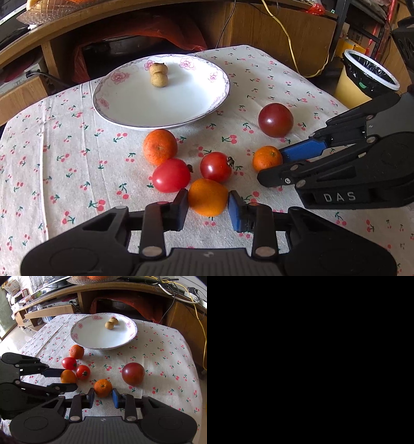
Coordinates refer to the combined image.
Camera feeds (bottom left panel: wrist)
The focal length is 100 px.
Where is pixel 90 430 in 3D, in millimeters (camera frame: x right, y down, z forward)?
(-8, 36, 45)

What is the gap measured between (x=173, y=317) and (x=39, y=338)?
1.728 ft

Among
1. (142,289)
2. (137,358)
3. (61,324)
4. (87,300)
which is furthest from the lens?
(87,300)

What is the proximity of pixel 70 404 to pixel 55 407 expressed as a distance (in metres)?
0.021

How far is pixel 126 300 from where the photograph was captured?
335 millimetres

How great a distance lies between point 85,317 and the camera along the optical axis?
28.6 cm

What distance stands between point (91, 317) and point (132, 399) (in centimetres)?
29.5

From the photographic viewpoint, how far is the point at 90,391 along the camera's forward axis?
4.78 inches

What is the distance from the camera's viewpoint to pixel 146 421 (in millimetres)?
50

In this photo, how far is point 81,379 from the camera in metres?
0.184

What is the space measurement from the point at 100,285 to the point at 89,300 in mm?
147

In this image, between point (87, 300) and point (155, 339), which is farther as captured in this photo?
point (87, 300)

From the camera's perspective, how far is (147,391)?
0.163 m

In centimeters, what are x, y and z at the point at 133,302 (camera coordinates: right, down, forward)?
(12.7, -27.7, 32.5)

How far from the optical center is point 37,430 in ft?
0.118

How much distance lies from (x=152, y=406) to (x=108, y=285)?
0.379m

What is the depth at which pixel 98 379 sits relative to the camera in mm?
190

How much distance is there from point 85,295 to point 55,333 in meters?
0.242

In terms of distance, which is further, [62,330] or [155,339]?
[62,330]

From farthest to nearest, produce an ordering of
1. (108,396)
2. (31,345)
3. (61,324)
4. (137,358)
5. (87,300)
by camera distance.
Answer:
(87,300)
(61,324)
(31,345)
(137,358)
(108,396)

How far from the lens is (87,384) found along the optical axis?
0.185 meters

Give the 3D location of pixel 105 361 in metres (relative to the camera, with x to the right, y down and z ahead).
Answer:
(0.003, -0.012, 0.215)

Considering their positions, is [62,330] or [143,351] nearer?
[143,351]
